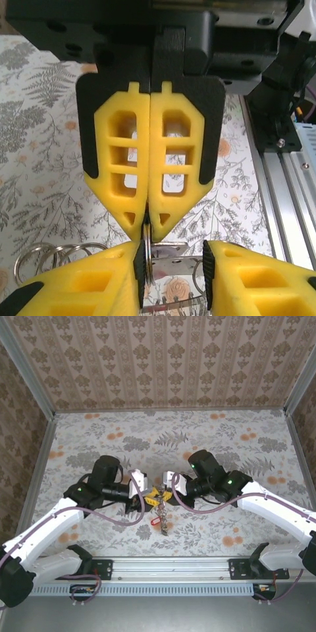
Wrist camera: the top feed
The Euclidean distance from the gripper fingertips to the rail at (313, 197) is 0.33 m.
